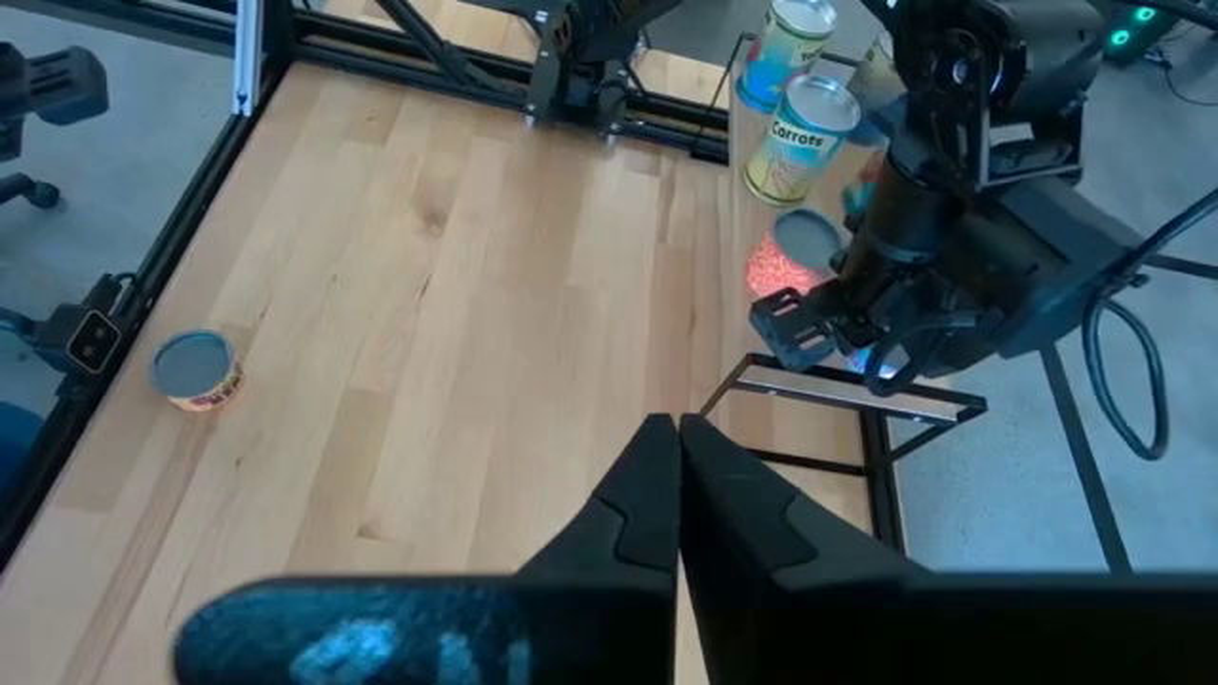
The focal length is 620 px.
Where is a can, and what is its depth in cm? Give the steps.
Location: (771, 50)
Opposite edges: (757, 38), (810, 64)
Apparent size = sqrt((810 - 757)^2 + (64 - 38)^2) = 59 px
Real size ≈ 5.9 cm
Distance from the camera = focal length * real size / apparent size = 620 * 5.9 / 59 = 62.0 cm
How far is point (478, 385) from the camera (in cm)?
60.0
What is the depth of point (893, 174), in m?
0.342
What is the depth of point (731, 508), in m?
0.070
